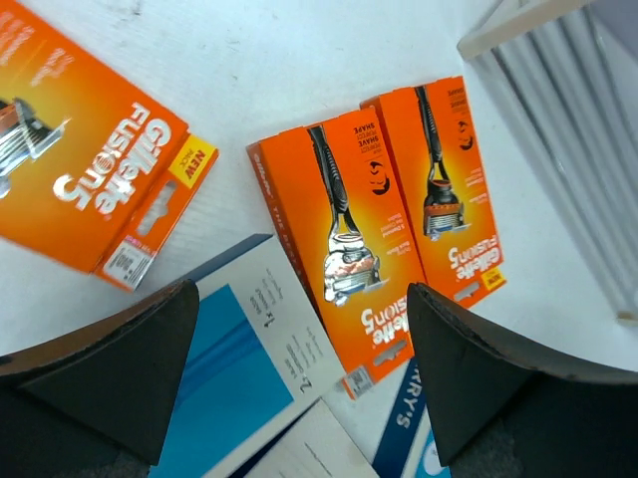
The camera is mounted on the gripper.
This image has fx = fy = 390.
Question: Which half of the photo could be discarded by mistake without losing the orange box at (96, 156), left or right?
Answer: right

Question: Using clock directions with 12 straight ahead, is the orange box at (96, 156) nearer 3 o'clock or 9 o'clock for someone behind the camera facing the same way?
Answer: 9 o'clock

